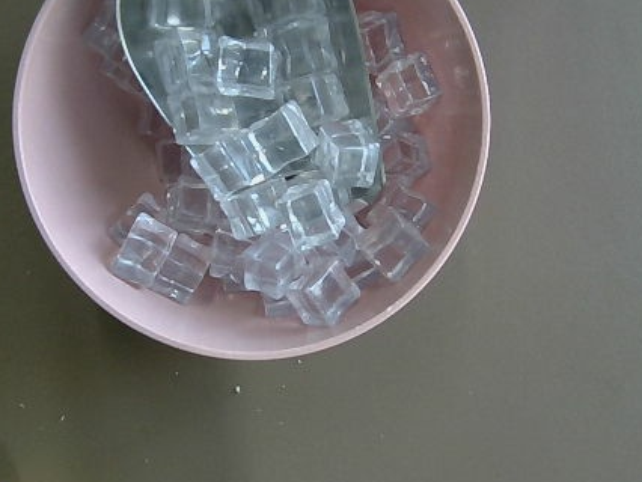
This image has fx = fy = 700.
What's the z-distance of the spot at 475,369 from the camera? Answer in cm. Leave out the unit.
38.8

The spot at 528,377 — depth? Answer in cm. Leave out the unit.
38.8

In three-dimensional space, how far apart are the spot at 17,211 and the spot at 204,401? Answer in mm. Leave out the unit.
148

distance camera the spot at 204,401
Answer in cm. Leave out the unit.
38.9

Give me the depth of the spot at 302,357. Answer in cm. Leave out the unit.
38.8

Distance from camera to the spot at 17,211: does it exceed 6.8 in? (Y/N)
Y

